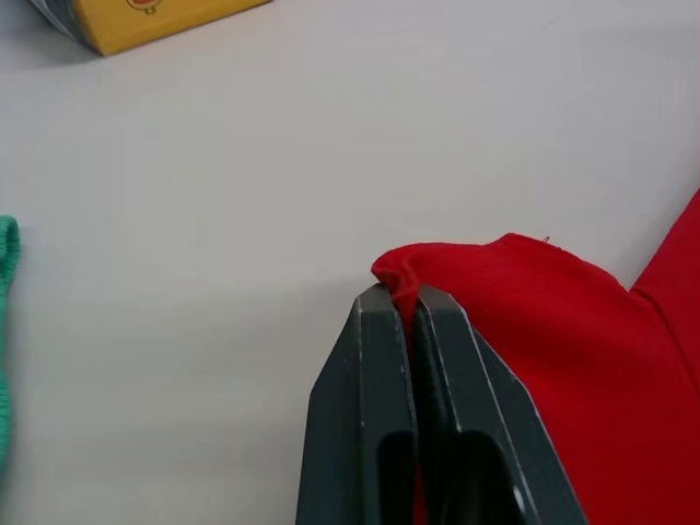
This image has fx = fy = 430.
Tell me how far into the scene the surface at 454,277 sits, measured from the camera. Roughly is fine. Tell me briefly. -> Roughly 102 millimeters.
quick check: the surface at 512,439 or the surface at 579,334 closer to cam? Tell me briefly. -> That would be the surface at 512,439.
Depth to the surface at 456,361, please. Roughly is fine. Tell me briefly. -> The surface at 456,361 sits about 64 millimeters away.
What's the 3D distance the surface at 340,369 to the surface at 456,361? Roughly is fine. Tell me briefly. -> I'd say 17 millimeters.
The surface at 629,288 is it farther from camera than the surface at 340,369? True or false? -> true
